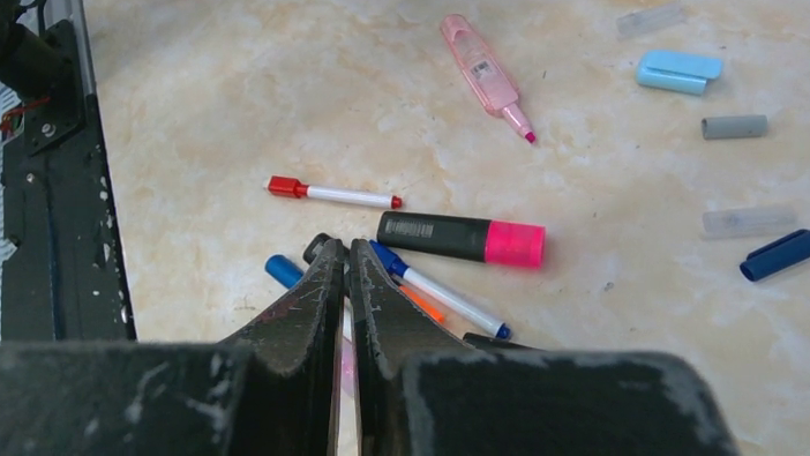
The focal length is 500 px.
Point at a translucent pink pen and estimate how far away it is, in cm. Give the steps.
Location: (492, 86)
Opposite edges: (473, 91), (503, 70)
Size in pixels = √((503 - 473)² + (91 - 70)²) = 37 px
True size ≈ 2.6 cm
Distance = focal length × true size / size in pixels = 500 × 2.6 / 37 = 35.1 cm
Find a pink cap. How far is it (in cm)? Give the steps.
Location: (515, 239)
Opposite edges: (487, 241), (543, 247)
Size in pixels = √((543 - 487)² + (247 - 241)²) = 56 px
True size ≈ 3.2 cm
Distance = focal length × true size / size in pixels = 500 × 3.2 / 56 = 28.6 cm
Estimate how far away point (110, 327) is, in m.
0.386
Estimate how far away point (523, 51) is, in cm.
37.5
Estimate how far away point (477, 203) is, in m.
0.333
